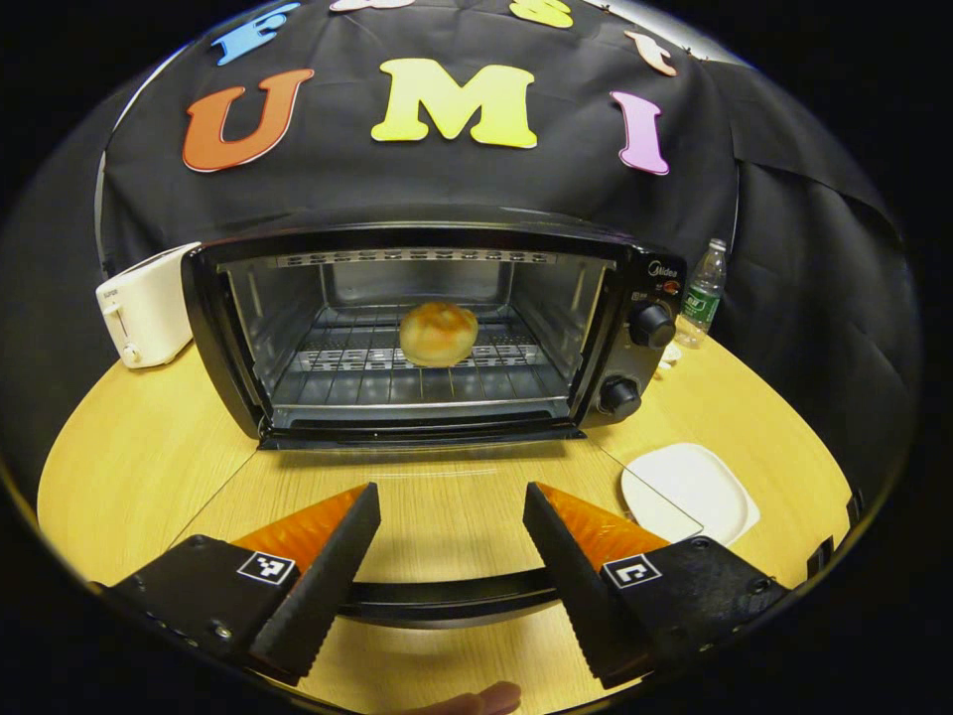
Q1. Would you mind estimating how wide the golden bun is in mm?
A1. 64 mm

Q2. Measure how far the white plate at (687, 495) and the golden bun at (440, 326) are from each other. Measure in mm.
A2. 270 mm

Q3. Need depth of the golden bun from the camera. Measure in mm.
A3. 247 mm

